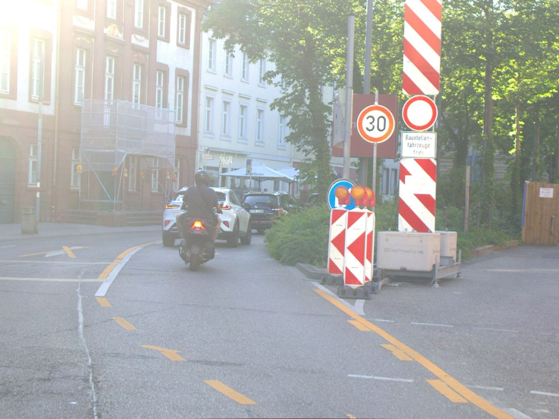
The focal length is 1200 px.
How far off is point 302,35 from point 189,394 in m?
25.8

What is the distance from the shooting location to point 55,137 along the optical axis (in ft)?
152

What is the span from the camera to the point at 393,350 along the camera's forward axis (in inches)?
427

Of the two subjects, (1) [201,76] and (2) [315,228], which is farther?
(1) [201,76]

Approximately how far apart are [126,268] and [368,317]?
683 cm

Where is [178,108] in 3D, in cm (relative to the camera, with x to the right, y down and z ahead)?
(-440, -438, 5223)

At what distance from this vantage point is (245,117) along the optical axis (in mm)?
65489

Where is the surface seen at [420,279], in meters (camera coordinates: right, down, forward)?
(2.32, 1.14, 19.68)

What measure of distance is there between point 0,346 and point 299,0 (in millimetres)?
24335

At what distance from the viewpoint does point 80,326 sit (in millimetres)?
11734

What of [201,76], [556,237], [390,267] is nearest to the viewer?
[390,267]

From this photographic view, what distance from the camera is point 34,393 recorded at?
26.8 feet

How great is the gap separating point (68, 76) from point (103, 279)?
31092 millimetres

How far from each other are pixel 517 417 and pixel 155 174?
154 ft

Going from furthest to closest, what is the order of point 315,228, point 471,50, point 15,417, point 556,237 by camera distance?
point 556,237
point 471,50
point 315,228
point 15,417

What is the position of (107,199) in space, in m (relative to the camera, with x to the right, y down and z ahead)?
(-7.16, -0.40, 49.77)

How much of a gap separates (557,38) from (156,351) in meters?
29.7

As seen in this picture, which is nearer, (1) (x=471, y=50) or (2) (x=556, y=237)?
(1) (x=471, y=50)

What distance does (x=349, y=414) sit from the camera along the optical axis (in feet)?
25.4

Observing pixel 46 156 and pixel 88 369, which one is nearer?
pixel 88 369

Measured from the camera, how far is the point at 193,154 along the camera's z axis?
2332 inches

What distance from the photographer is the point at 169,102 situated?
5680 cm

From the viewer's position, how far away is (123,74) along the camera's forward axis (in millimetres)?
51557
